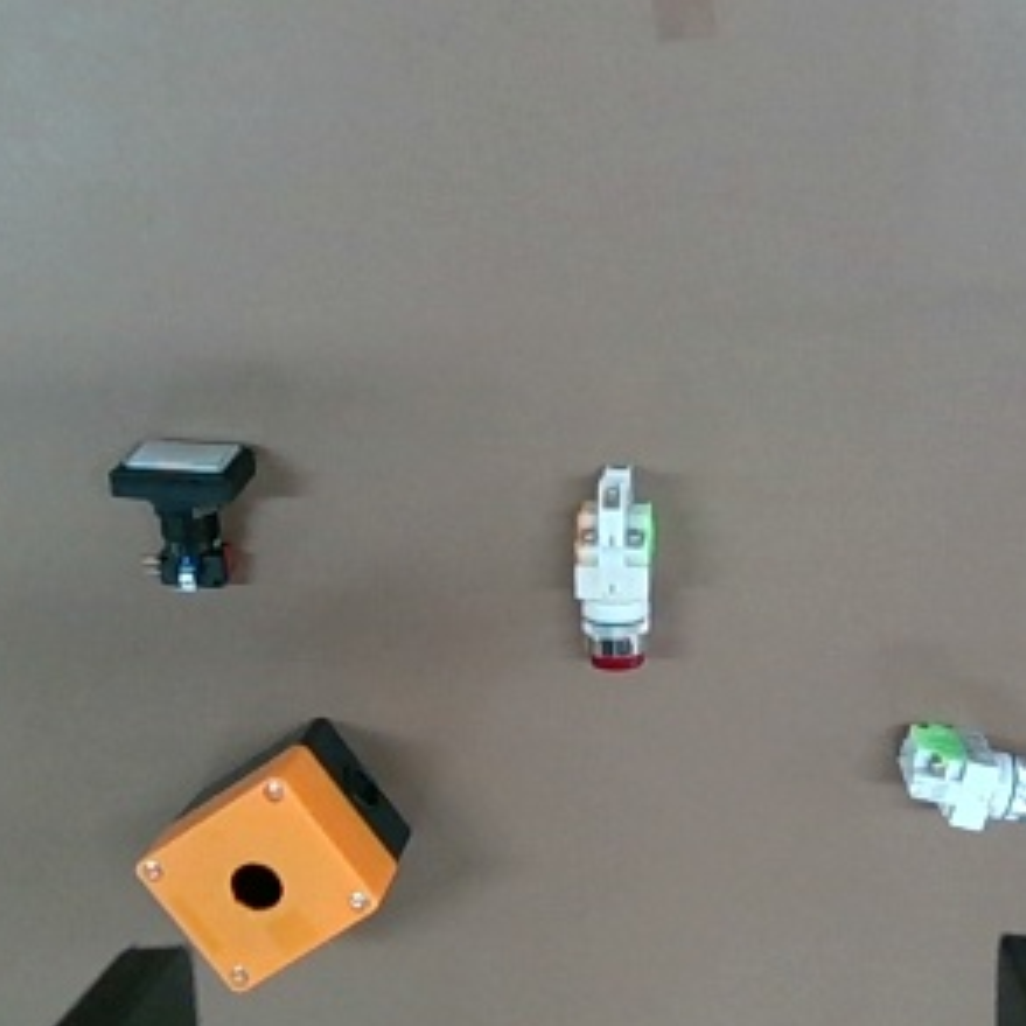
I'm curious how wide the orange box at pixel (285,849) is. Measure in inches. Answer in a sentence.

Width-wise, the orange box at pixel (285,849) comes in at 3.8 in.

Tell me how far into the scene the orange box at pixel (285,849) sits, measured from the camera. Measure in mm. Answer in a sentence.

The depth of the orange box at pixel (285,849) is 547 mm.

